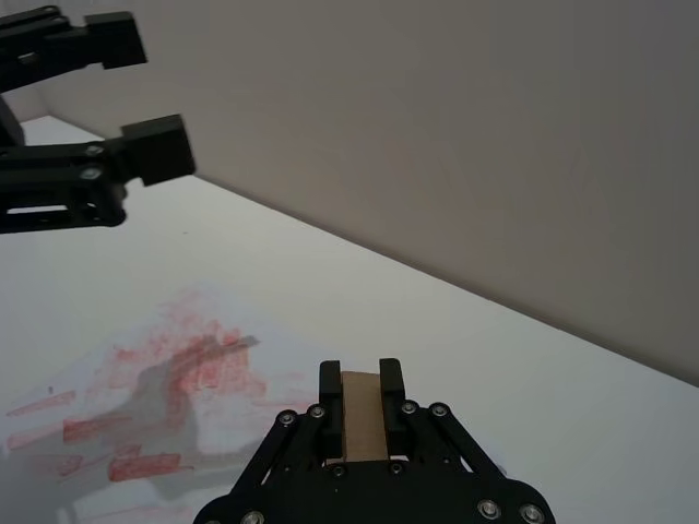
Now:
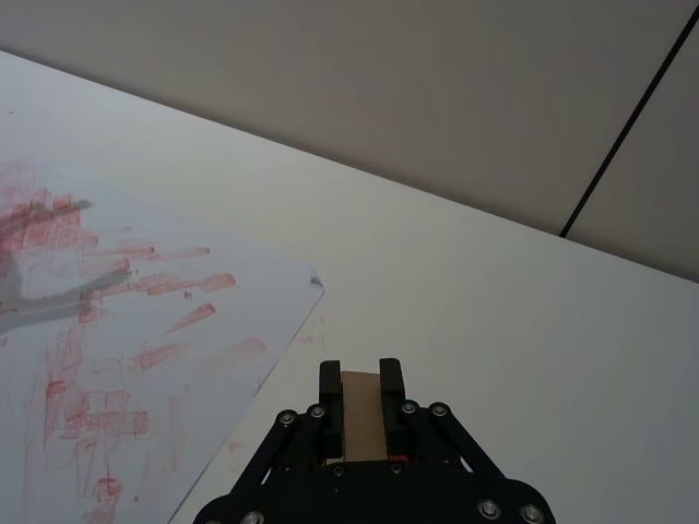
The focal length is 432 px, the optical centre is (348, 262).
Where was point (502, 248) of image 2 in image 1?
out of view
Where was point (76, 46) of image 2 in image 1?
[245, 171]
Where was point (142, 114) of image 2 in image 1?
[300, 239]
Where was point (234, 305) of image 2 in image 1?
hidden
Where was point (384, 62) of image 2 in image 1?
[575, 220]
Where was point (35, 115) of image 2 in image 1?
[206, 237]
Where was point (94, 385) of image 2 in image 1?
out of view
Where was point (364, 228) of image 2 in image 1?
[542, 396]
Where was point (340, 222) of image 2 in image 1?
[513, 385]
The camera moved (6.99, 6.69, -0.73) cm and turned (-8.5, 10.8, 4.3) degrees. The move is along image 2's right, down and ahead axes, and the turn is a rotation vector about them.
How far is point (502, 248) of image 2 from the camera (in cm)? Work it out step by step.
Match in image 1: out of view, so can't triangulate
Depth ≈ 33.8 cm
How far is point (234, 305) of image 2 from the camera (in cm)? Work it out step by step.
Match in image 1: hidden, so can't triangulate
Depth ≈ 28.5 cm
